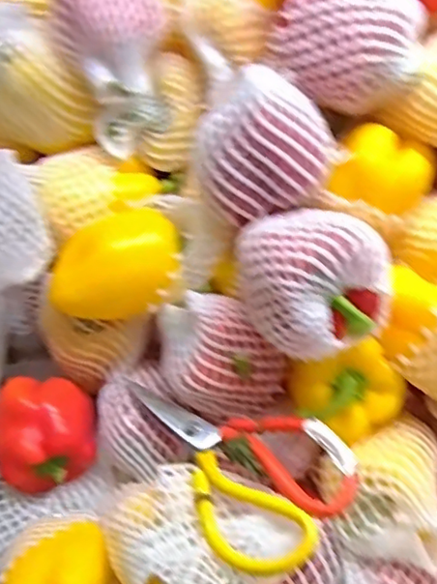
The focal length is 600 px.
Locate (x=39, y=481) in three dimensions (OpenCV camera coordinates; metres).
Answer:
(-0.153, 0.163, 0.504)

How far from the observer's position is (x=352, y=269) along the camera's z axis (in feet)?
1.31

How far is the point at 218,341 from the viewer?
1.527 feet

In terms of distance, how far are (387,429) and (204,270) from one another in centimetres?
19.1

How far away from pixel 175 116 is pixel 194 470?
0.30 meters

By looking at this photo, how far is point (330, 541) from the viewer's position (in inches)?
17.51

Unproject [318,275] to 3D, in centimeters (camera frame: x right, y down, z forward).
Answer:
(6.6, -1.1, 40.1)

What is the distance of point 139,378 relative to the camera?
52.9cm

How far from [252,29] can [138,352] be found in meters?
0.28

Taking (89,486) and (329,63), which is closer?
(329,63)

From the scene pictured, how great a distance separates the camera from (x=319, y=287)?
40.0 centimetres

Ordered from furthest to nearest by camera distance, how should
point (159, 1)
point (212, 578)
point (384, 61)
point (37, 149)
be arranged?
1. point (37, 149)
2. point (159, 1)
3. point (384, 61)
4. point (212, 578)

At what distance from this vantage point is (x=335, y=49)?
0.45 m

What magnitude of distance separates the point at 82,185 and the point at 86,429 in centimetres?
21.0

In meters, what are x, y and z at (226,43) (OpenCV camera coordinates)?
(0.007, -0.196, 0.498)

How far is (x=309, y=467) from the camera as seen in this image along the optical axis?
1.591 ft

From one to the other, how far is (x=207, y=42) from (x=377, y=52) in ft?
0.45

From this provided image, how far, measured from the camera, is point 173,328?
1.603 ft

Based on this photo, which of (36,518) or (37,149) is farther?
(37,149)

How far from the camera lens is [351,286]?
408mm

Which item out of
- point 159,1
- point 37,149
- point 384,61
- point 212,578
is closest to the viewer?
point 212,578

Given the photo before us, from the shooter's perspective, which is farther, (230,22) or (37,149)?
(37,149)

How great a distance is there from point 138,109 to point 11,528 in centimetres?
36.5
